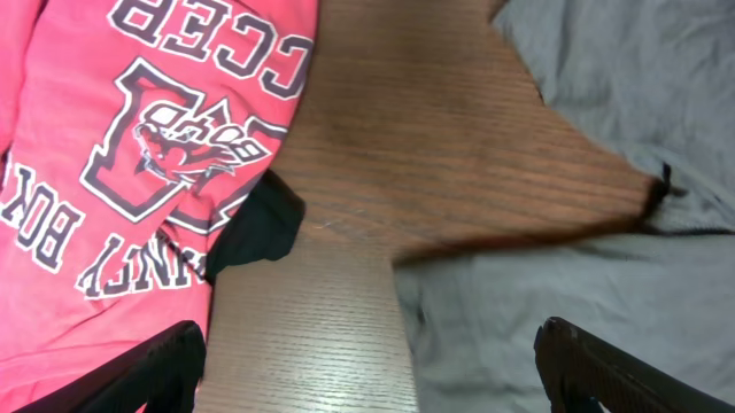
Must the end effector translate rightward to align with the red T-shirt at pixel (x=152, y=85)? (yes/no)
no
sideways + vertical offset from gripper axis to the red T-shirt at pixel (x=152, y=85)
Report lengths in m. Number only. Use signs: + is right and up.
(-0.152, 0.035)
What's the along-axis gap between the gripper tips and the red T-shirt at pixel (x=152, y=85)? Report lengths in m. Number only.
0.197
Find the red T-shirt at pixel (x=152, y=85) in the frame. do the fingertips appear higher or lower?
lower
